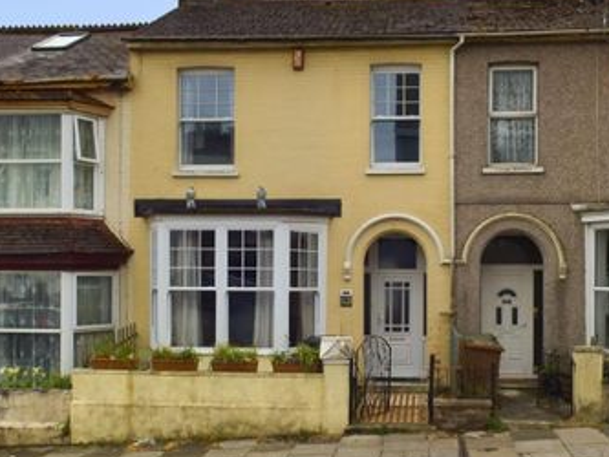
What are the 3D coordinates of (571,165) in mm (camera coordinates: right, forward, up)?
(4617, 19854, 1092)

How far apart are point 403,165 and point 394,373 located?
381 cm

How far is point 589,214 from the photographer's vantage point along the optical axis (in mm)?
19534

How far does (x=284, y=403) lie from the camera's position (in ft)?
54.0

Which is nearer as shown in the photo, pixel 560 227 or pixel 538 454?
pixel 538 454

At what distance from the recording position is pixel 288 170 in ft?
67.4

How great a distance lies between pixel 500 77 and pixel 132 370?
837 centimetres

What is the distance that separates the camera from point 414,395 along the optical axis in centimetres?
1907

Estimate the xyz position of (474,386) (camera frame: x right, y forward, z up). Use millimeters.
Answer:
(2564, 17244, -2389)

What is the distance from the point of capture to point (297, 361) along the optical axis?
16.6 meters

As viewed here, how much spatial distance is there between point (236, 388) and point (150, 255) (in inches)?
176

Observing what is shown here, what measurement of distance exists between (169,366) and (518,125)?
769 centimetres

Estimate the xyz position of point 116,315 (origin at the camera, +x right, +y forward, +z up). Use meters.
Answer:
(-3.43, 20.56, -1.58)

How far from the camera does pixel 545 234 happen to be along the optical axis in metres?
19.8

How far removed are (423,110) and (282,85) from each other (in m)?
2.57

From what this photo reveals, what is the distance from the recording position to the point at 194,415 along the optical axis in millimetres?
16614

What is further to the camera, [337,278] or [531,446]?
[337,278]

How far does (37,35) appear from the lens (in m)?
24.9

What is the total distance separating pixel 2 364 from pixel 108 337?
1.91 metres

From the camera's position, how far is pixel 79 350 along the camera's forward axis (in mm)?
19723

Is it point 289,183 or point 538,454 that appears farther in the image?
point 289,183
